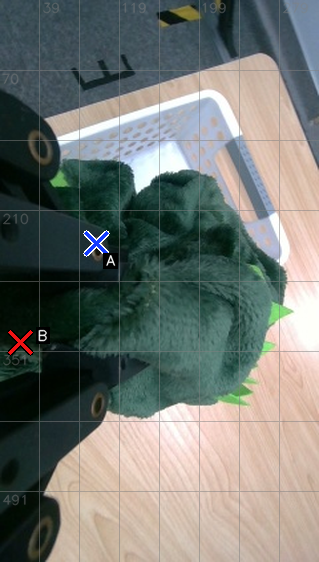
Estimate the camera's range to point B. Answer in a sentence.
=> Along the camera's viewing axis, point B is 8.2 centimetres out.
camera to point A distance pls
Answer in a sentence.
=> From the lens, point A is about 7.6 centimetres away.
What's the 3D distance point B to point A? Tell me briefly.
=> Straight-line distance, point B to point A: 3.7 centimetres.
